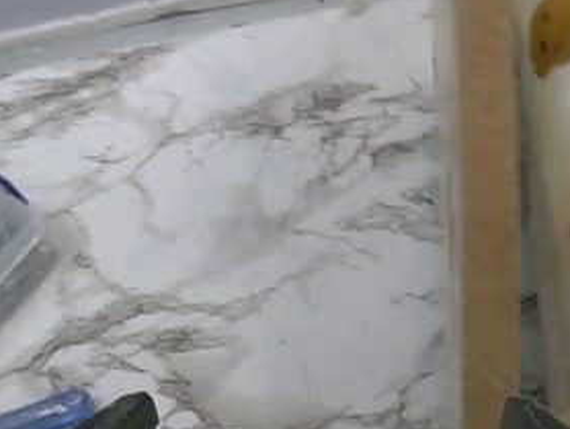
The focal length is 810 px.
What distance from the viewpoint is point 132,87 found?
0.539 metres

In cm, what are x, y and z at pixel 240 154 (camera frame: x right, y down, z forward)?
(-2.5, -3.4, 49.6)

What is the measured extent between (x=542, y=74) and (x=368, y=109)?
0.209m

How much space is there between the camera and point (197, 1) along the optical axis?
0.572 m

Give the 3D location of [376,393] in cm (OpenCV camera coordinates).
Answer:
(4.7, 9.1, 40.2)

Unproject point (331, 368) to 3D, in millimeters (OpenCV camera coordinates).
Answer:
(24, 80, 414)

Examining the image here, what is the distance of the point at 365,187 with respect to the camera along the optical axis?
469 mm

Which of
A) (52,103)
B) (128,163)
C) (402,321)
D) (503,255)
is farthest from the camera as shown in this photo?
(52,103)

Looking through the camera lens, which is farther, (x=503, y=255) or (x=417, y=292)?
(x=417, y=292)

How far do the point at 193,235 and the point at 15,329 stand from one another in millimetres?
112

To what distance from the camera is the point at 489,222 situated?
18.5 cm

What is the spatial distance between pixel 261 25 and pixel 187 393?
25.5 centimetres

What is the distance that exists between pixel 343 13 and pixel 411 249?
0.603ft

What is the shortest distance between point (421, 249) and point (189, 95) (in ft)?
0.607

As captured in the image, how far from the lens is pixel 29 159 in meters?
0.523

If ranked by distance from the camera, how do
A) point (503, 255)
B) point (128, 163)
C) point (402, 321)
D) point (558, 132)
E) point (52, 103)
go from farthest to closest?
1. point (52, 103)
2. point (128, 163)
3. point (402, 321)
4. point (558, 132)
5. point (503, 255)

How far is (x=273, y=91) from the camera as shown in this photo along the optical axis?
0.518 m

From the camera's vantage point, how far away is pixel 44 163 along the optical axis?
1.703 ft

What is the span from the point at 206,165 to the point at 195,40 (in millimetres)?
102

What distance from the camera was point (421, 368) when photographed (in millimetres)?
405

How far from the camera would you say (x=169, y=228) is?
0.476 metres

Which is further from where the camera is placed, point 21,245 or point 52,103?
point 52,103
